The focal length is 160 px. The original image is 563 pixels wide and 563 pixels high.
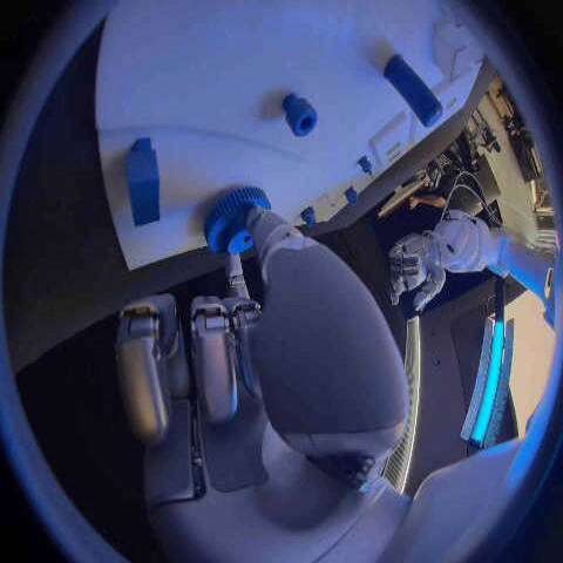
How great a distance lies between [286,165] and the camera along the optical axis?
0.383ft

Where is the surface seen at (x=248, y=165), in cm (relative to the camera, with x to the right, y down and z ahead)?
(-1.9, -6.2, 9.5)

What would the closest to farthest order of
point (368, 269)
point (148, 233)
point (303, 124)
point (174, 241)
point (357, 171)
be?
1. point (303, 124)
2. point (148, 233)
3. point (174, 241)
4. point (357, 171)
5. point (368, 269)

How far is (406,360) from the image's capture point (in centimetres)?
175.3

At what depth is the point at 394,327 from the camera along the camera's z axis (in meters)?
1.814

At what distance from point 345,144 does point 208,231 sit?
14.5cm

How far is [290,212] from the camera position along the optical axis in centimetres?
21.2

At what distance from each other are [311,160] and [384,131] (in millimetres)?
101

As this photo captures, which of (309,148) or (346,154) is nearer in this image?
(309,148)

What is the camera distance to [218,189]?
10.0 centimetres

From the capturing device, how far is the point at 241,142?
0.244 feet

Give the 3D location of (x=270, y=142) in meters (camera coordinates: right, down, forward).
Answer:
(-0.004, -0.070, 0.085)

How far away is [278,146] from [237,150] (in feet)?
0.098

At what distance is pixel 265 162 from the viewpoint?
0.101 metres

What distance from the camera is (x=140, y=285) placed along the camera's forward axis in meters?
0.147

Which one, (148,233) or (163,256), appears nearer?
(148,233)

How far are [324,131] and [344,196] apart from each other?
0.693 feet

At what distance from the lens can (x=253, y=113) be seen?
6.1 centimetres

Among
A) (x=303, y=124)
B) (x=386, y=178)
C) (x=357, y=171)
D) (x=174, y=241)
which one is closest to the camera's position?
(x=303, y=124)

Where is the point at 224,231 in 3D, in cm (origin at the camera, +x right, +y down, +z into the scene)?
(-4.4, -3.4, 12.8)

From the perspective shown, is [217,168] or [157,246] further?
[157,246]

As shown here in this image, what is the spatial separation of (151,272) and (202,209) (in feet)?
0.327

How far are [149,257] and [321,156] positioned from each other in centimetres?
17.5
